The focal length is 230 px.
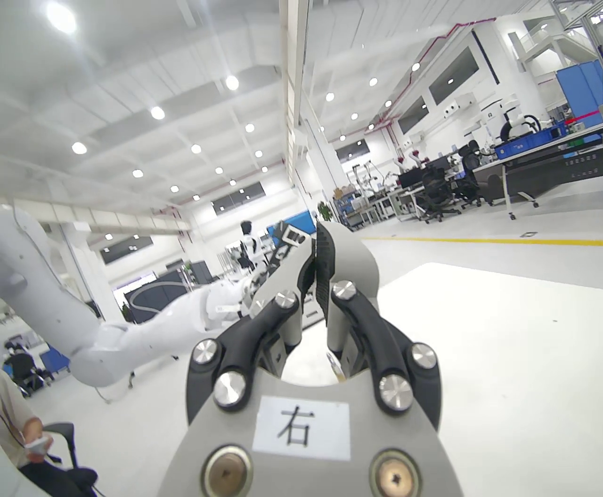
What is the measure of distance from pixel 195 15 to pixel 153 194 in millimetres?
4016

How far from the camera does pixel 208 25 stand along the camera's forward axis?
2.358 m

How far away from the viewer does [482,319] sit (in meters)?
0.372

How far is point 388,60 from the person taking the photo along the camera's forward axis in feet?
13.752

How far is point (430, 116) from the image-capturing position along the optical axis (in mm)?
5884

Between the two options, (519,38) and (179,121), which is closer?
(179,121)

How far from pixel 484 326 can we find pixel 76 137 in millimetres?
4631

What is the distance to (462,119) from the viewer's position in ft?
17.311

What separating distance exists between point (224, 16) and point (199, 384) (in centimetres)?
354.5

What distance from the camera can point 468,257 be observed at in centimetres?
232.0

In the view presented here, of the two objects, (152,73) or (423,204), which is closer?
(152,73)

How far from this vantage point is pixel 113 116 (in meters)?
2.841

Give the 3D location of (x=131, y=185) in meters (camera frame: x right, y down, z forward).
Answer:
(-3.670, -1.111, 4.425)

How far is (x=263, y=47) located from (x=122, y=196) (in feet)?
13.283

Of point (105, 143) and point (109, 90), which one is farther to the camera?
point (105, 143)

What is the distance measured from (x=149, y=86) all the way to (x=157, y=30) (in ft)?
2.476

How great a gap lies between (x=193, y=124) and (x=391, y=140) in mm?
5611

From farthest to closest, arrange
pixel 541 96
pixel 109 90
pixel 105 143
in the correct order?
pixel 541 96, pixel 105 143, pixel 109 90

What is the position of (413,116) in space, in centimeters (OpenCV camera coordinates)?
(305.0, -350.3, 634.3)

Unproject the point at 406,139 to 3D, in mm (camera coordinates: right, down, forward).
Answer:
(2966, -2966, 6612)

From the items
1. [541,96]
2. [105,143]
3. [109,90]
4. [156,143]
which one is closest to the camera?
[109,90]

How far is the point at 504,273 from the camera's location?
5.725 feet

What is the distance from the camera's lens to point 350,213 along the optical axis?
6.362 metres
